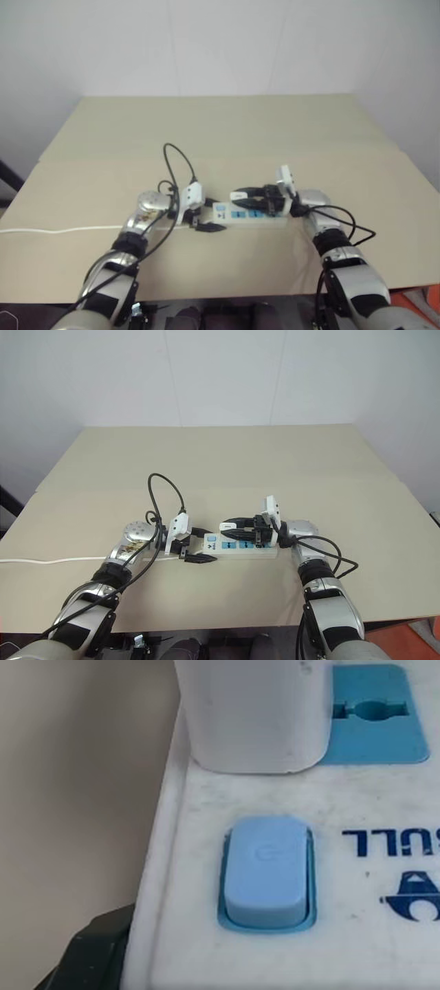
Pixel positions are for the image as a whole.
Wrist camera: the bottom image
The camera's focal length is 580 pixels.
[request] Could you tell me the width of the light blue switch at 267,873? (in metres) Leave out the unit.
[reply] 0.01
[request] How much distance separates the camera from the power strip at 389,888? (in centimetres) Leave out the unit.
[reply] 8
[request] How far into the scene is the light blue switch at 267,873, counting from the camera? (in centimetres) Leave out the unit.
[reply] 8
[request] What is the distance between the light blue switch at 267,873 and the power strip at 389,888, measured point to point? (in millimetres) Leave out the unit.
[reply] 17
